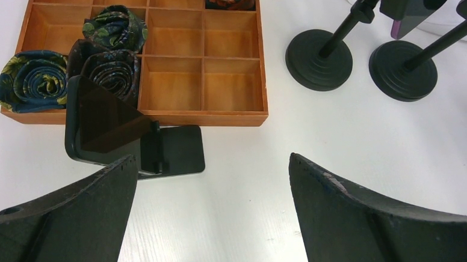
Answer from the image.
distance from fingertips to the phone stand at pixel [402, 65]: 44.1 centimeters
